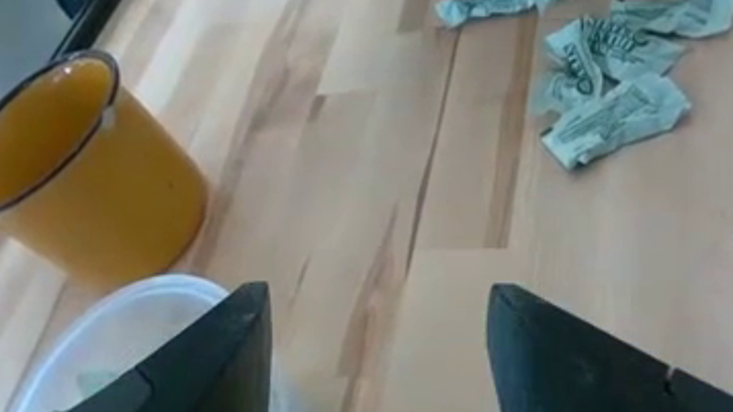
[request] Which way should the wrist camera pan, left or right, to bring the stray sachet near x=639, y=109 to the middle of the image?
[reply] right
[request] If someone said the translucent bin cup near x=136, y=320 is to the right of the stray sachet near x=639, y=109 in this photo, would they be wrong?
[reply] yes
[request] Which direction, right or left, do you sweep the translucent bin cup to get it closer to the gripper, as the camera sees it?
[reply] right
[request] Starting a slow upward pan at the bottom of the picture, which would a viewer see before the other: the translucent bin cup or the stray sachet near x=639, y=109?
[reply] the translucent bin cup
